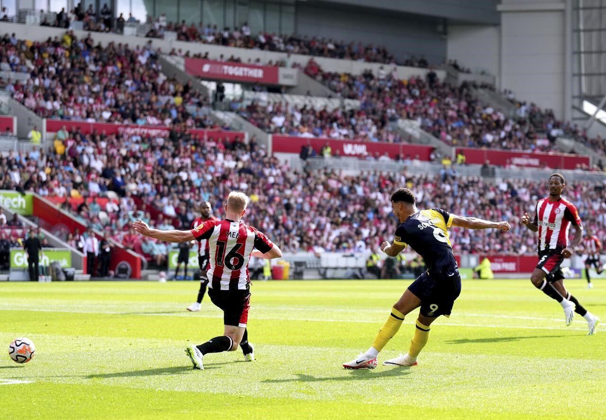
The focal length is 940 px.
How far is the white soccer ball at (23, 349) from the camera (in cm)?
1018.0
